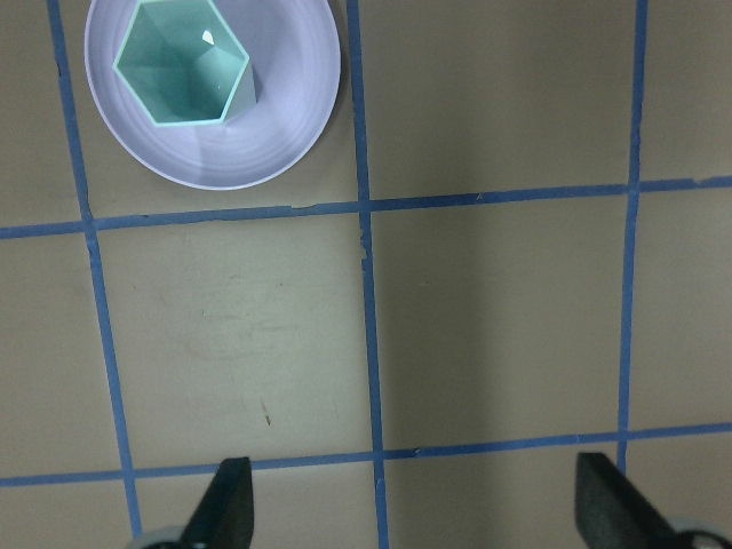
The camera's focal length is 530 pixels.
sensor-to-spot at column 589, row 523 distance: 13.6 cm
sensor-to-spot at column 685, row 467 distance: 53.3 cm
sensor-to-spot at column 200, row 381 distance: 50.0 cm
sensor-to-spot at column 213, row 113 distance: 44.9 cm
sensor-to-spot at column 358, row 356 distance: 50.1 cm
sensor-to-spot at column 232, row 340 distance: 49.3 cm
the spot at column 81, row 360 z-depth: 49.2 cm
the spot at column 685, row 467 → the spot at column 200, row 381 length: 48.8 cm
